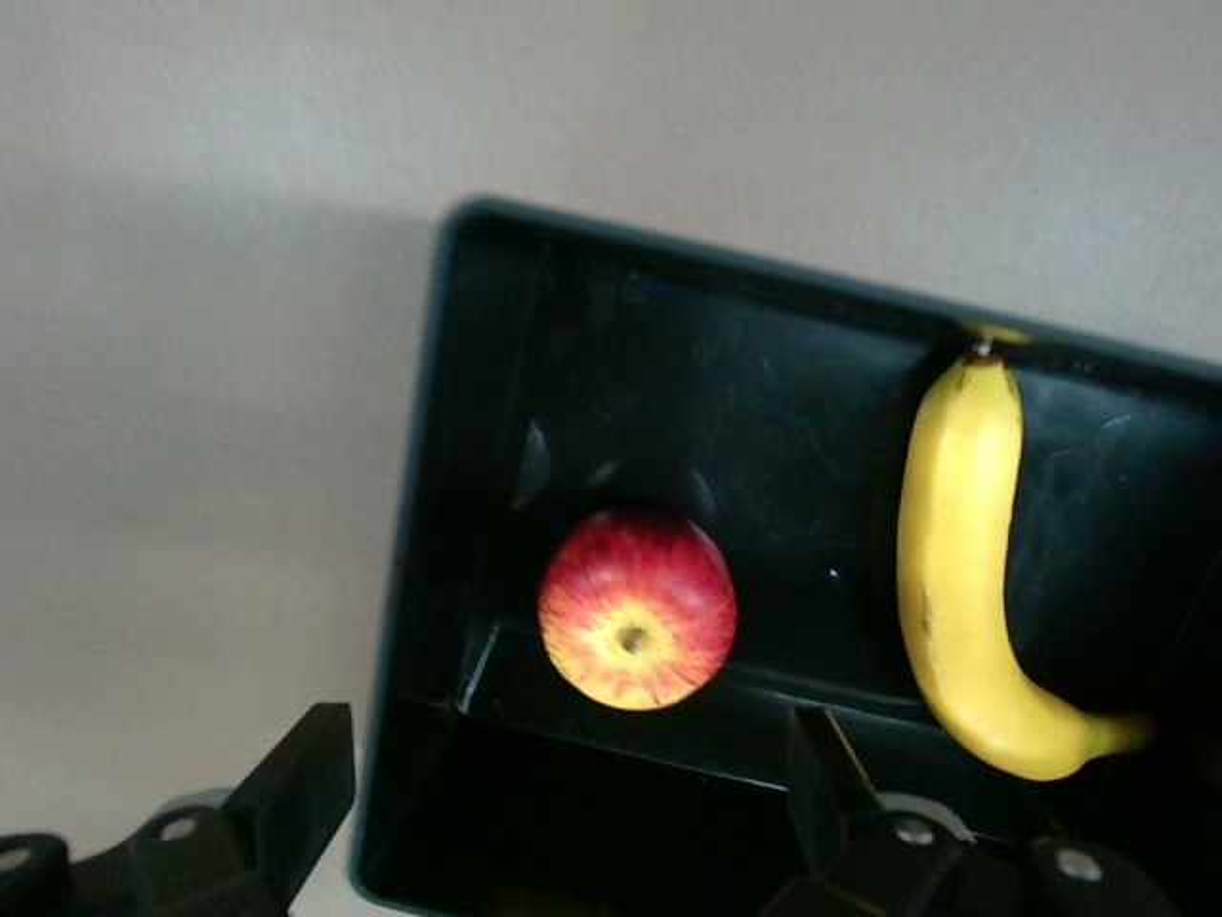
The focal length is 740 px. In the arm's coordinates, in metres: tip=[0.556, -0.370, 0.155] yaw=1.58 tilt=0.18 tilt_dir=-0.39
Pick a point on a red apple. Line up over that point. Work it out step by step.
Red apple: pixel (638, 610)
Spot straight below the gripper: (606, 577)
Offset right in the picture ≈ 0.012 m
Offset up in the picture ≈ -0.011 m
Picture right, in the arm's axes = (cos(yaw), sin(yaw)) = (cos(1.58), sin(1.58)) = (-0.009, 1.000)
Picture up, in the arm's axes = (-sin(yaw), cos(yaw)) = (-1.000, -0.009)
Move = offset right × picture right + offset up × picture up = 0.012 × (-0.009, 1.000) + (-0.011) × (-1.000, -0.009) = (0.011, 0.012) m
Goal = tip + move = (0.556, -0.370) + (0.011, 0.012) = (0.567, -0.358) m
Distance to move = √(0.011² + 0.012²) = 0.016 m
Lined up before moving (within 0.02 m)? 0.016 < 0.02, so yes
